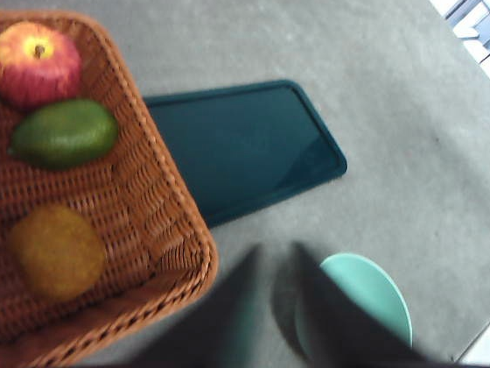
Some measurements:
Should a rope on the brown wicker basket seen at <130, 193> be pulled rightwards to centre it in the frame?
yes

If the red apple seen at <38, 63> swapped spots with whatever lies at the centre of the frame, would the centre item head left or right?
left

